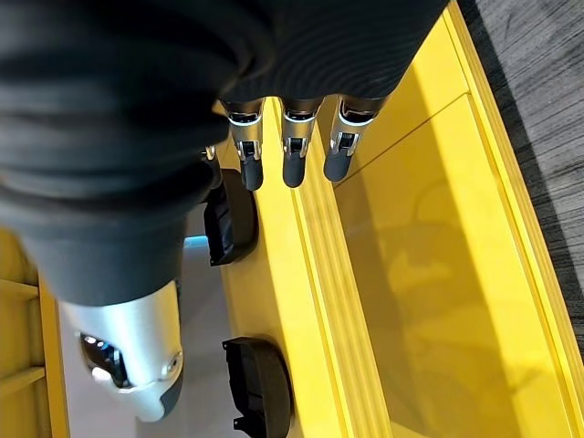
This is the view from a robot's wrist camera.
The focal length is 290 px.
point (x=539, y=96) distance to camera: 47.6 centimeters
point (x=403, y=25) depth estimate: 6.4 centimeters
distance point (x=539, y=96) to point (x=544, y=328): 37.9 centimeters
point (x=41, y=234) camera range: 5.1 centimeters
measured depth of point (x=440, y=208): 49.5 centimeters
